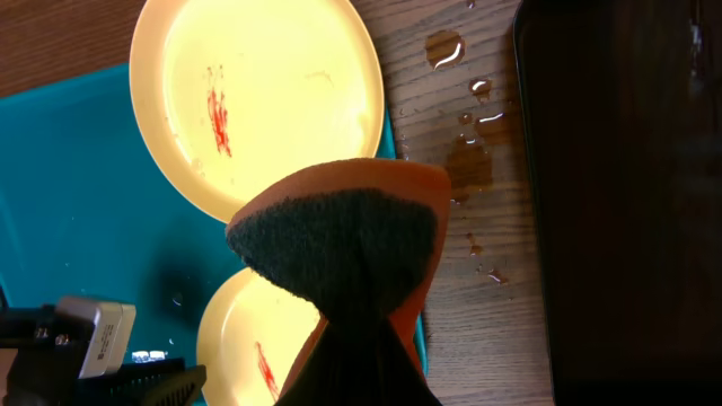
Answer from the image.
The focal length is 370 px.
Query: Judging by depth only, is the spot at (679,171) nearer to the viewer than the spot at (138,62)? Yes or no?
Result: Yes.
Query: Judging by depth only, is the spot at (580,28) nearer to the viewer than the spot at (257,129)? Yes or no?
Result: Yes.
Query: Judging by depth only, is the spot at (345,223) nearer to the viewer than the spot at (464,234)? Yes or no?
Result: Yes.
Query: please estimate depth for the spot at (327,64)
Give it in inches. Leave out the unit.
Result: 9.7
Query: Estimate the real-world distance between the spot at (138,62) and the spot at (580,28). Give it in inches. Leave out the unit.
Result: 11.4
